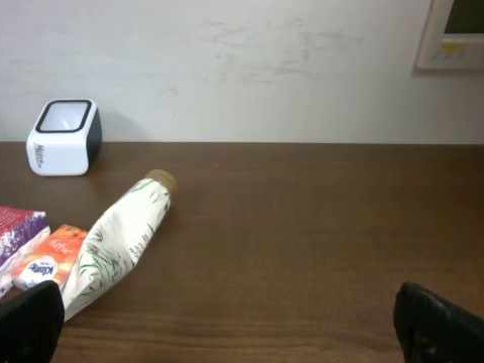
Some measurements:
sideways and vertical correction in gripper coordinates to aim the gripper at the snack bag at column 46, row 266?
17 cm left; 13 cm down
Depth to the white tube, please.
31 cm
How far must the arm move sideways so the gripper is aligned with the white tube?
10 cm left
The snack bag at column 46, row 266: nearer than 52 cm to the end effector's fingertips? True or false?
true
